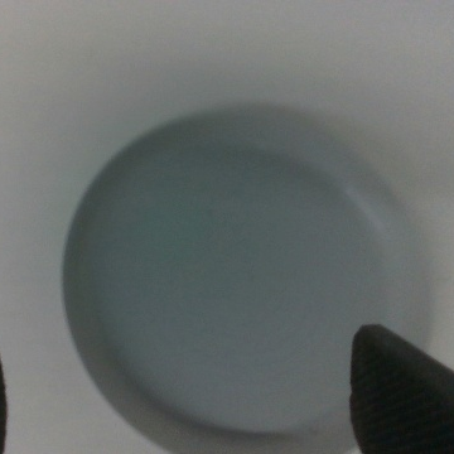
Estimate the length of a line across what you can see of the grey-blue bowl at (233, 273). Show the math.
Actual span ≈ 19.5 cm
Opposite edges: (62, 279), (429, 279)
Apparent span = 429 − 62 = 367 px
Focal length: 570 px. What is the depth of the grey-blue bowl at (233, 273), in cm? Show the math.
Distance from the camera = focal length × actual span / apparent span = 570 × 19.5 / 367 = 30.3 cm
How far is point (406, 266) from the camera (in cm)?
31.0
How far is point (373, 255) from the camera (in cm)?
31.0
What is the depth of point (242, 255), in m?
0.302
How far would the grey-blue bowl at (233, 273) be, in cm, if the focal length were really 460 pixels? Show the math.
Distance from the camera = focal length × actual span / apparent span = 460 × 19.5 / 367 = 24.4 cm
